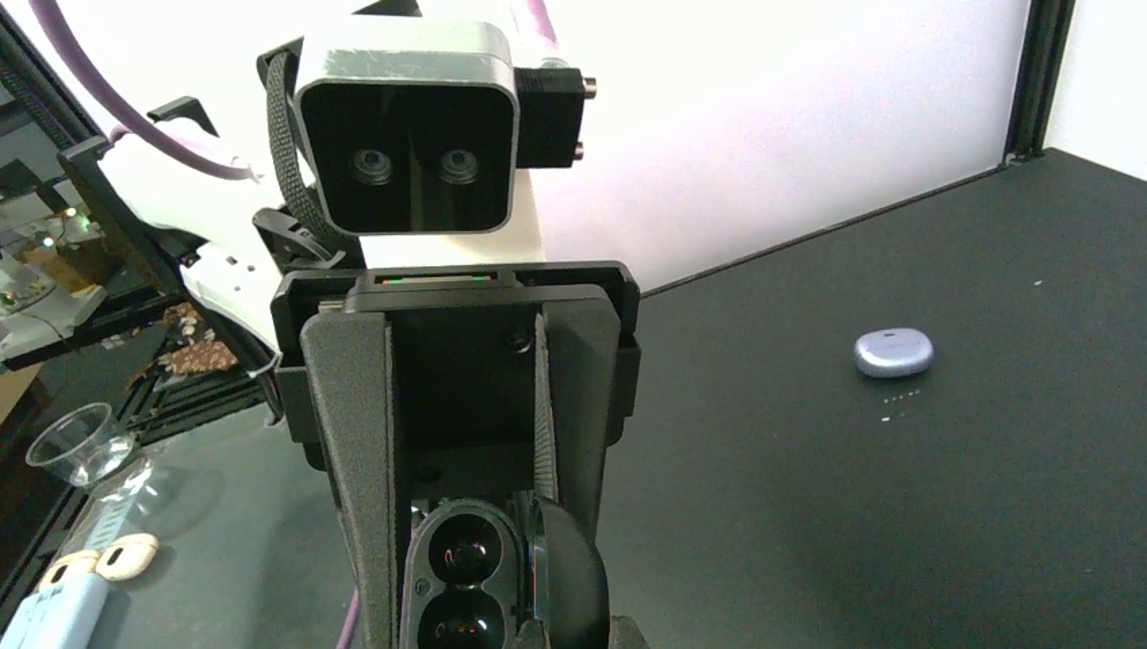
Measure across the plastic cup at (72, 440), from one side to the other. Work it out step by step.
True span ≈ 8.2 cm
Opposite edges: (58, 419), (100, 479)
Span in pixels = √((100 − 58)² + (479 − 419)²) = 73 px
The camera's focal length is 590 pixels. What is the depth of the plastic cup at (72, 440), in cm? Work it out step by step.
Depth = focal length × true span ÷ span in pixels = 590 × 8.2 ÷ 73 = 66.3 cm
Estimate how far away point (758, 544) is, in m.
0.431
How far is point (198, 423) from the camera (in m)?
0.757
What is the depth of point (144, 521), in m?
0.639
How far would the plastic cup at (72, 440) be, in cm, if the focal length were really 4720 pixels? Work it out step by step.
Depth = focal length × true span ÷ span in pixels = 4720 × 8.2 ÷ 73 = 530.2 cm
